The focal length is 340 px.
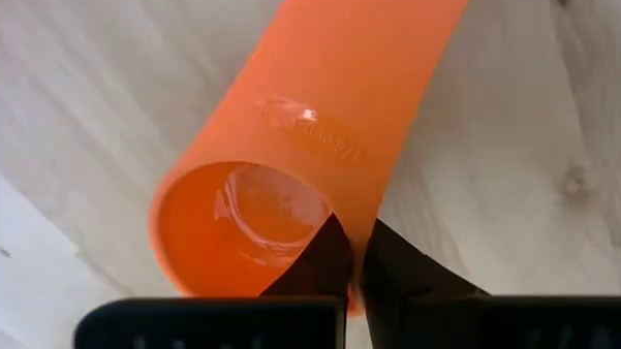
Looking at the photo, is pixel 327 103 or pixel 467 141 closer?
pixel 327 103

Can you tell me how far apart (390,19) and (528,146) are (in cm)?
5.8

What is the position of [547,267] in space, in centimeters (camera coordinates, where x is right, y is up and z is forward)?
(8.5, -3.3, 11.6)

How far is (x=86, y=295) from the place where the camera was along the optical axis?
159mm

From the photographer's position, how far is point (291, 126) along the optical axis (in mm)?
80

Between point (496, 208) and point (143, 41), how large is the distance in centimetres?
12.1

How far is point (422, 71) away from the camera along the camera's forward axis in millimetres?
81

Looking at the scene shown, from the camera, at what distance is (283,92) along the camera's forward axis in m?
0.08

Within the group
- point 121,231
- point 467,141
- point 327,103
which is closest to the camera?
point 327,103

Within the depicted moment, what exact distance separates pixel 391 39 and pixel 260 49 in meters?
0.03

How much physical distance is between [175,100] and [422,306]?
9.2 cm

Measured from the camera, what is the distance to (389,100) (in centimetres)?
8.1

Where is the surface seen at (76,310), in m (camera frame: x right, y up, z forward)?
(-0.114, -0.066, 0.166)

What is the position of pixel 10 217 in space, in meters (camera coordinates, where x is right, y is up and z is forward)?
(-0.124, -0.018, 0.141)

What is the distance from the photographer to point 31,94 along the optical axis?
4.43 inches

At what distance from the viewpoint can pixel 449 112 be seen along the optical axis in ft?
0.31

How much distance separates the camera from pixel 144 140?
11.5cm

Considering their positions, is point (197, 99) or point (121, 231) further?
point (121, 231)

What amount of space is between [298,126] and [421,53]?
0.114 ft

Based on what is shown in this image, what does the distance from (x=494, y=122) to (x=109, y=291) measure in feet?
0.57

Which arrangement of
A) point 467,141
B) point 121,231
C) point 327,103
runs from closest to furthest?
point 327,103, point 467,141, point 121,231

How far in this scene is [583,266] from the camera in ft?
0.37
